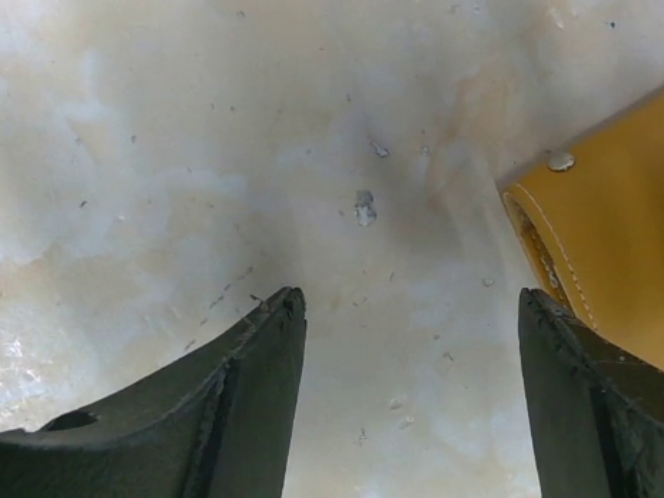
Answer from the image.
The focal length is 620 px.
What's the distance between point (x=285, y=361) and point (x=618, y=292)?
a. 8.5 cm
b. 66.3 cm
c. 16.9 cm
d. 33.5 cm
a.
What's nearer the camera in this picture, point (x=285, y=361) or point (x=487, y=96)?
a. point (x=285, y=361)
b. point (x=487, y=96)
a.
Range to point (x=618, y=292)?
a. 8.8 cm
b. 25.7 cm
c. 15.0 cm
c.
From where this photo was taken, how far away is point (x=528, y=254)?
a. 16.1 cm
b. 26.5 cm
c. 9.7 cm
a.
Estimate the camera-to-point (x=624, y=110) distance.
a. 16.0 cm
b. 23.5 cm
a.
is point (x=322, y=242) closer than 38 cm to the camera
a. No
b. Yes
b.
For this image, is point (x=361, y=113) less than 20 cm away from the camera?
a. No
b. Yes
b.
